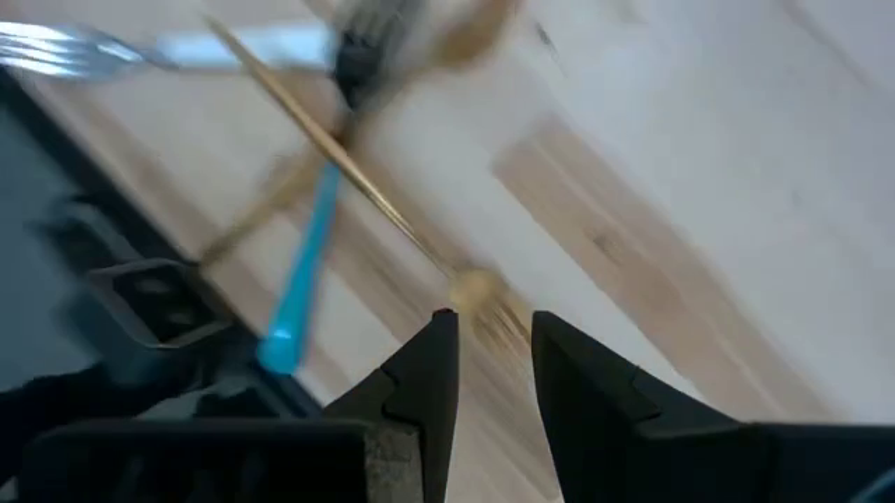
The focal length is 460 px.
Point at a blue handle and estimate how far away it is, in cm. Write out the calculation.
Position in the image: (302, 280)
Edge pixels: (273, 372), (341, 181)
Size in the image = √((341 − 273)² + (372 − 181)²) = 203 px
Actual size ≈ 9.8 cm
Depth = focal length × actual size / size in the image = 460 × 9.8 / 203 = 22.2 cm
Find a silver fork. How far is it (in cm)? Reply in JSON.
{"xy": [84, 52], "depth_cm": 22.1}
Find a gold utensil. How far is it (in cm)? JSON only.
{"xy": [476, 291], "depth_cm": 20.7}
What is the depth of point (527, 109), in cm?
19.8
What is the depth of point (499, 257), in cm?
20.7
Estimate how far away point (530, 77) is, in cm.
19.6
